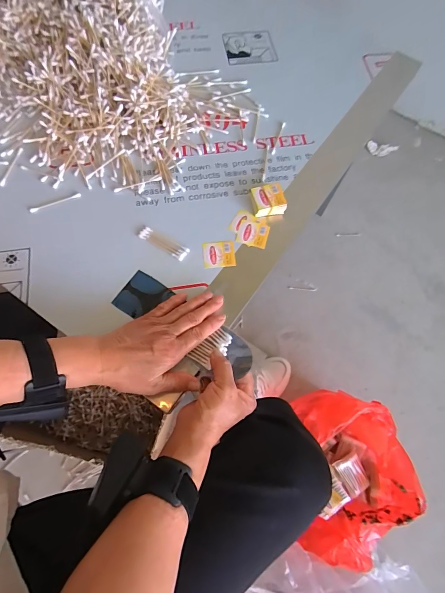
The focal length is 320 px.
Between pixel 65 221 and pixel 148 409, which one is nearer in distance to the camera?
pixel 65 221

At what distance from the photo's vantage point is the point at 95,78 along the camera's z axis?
1.699 feet

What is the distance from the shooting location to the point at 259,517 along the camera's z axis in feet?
1.02

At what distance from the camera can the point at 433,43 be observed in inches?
39.36

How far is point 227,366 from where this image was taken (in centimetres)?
36.6

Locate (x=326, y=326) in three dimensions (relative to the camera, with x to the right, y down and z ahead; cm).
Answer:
(29.3, 8.4, 90.7)

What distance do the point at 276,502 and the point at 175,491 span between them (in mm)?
105

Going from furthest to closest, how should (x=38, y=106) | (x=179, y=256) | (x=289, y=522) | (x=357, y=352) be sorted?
(x=357, y=352) > (x=38, y=106) > (x=179, y=256) > (x=289, y=522)

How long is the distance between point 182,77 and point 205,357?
49.2 centimetres

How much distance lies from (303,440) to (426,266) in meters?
0.83

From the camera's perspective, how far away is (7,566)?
0.834ft

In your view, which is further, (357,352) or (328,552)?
(357,352)

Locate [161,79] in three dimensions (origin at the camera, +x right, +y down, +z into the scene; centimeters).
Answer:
(-10.3, -36.7, 54.5)

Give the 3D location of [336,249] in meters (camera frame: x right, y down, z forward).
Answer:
(0.352, -0.146, 0.996)

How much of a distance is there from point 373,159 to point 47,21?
0.99 metres

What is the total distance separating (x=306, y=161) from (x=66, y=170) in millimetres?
378

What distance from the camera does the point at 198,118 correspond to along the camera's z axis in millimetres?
538

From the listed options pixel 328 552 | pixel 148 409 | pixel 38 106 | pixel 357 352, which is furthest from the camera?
pixel 357 352

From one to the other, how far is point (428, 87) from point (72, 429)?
1466 millimetres

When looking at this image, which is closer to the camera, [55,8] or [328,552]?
[55,8]

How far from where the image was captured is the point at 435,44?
3.296 ft

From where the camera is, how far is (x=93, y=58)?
19.34 inches

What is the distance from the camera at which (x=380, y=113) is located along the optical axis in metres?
0.55
